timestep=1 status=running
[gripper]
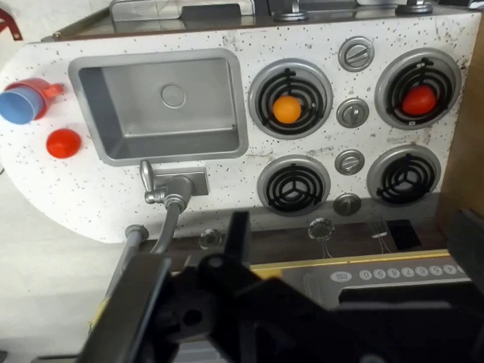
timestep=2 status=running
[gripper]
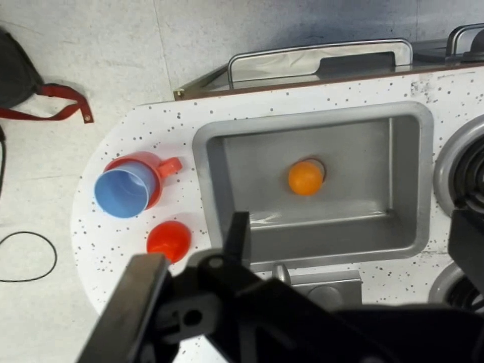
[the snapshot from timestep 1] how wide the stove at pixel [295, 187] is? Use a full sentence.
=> From the image, the width of the stove at pixel [295, 187] is estimated at 13.1 cm.
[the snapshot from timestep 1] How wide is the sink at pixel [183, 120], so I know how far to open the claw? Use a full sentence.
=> The estimated width of the sink at pixel [183, 120] is 25.4 cm.
